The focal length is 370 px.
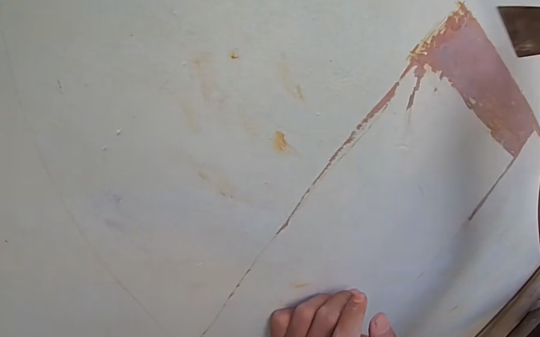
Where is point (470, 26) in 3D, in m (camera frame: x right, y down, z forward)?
(0.124, -0.090, 0.196)

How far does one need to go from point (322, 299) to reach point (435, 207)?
0.135 m

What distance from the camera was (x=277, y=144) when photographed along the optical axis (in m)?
0.191

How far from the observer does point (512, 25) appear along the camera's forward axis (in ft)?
0.557

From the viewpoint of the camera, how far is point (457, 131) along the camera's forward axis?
0.845 feet

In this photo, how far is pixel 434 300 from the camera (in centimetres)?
49.2

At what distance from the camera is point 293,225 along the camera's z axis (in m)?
0.232

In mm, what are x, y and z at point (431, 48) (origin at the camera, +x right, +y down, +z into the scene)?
(93, -71, 194)

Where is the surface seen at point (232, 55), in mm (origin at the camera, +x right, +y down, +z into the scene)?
(-17, -46, 151)

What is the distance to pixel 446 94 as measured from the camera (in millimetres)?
225

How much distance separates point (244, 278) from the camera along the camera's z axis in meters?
0.245

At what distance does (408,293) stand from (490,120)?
240mm

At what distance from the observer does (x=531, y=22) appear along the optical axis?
16.1cm

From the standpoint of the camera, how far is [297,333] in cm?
27.0
